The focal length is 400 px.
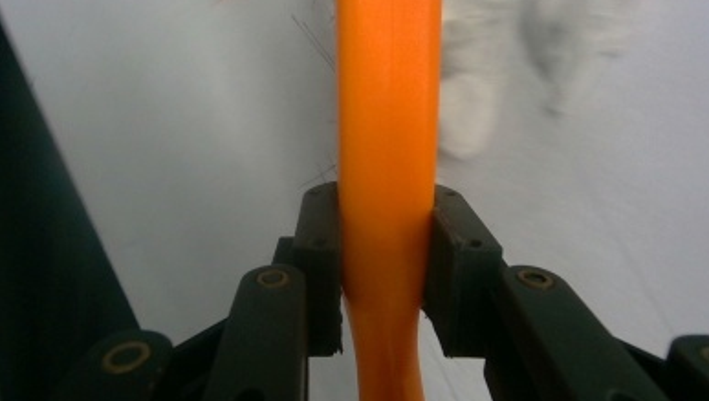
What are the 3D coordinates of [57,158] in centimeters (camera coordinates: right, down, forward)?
(-13.2, -1.9, 17.2)

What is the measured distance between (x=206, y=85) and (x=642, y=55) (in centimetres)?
19.2

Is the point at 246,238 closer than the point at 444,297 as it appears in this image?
No

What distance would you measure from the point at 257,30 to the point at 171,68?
0.04 meters

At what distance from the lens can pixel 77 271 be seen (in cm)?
16.9

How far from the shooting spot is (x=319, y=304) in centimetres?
7.8

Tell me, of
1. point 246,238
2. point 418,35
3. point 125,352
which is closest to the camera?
point 125,352

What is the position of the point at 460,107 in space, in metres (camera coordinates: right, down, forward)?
(0.046, -0.041, 0.173)

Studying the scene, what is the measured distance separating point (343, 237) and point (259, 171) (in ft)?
0.30

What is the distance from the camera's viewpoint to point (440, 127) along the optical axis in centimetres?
17.3

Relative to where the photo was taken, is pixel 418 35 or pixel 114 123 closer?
pixel 418 35

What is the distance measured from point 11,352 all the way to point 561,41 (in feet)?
0.89

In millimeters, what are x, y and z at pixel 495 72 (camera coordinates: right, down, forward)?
(61, -55, 172)

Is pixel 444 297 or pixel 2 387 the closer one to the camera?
pixel 444 297

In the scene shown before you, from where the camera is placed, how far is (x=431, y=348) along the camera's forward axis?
16.6 centimetres

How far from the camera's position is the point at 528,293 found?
0.224 ft

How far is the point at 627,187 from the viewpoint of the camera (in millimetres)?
174

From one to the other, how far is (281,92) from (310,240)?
11.3 cm

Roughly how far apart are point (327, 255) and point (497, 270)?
3.2 cm

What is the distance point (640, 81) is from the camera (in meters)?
0.17

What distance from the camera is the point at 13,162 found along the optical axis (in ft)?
0.56

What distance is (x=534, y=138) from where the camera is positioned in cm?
17.4

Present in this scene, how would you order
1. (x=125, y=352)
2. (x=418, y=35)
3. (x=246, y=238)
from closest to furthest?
1. (x=125, y=352)
2. (x=418, y=35)
3. (x=246, y=238)
